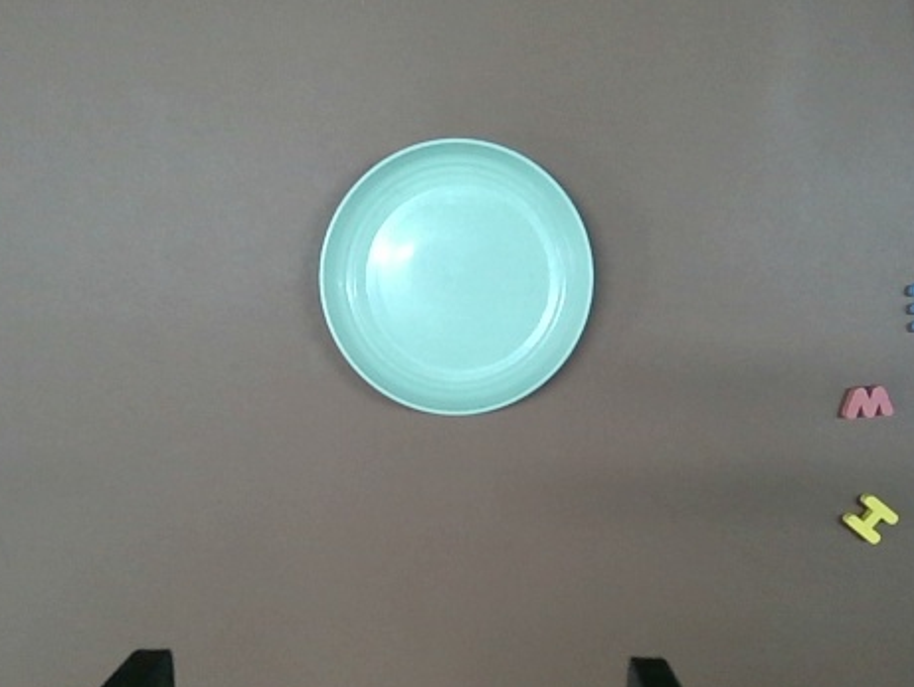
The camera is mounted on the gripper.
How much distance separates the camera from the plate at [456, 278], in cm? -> around 58.0 cm
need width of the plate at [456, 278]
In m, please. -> around 0.198 m
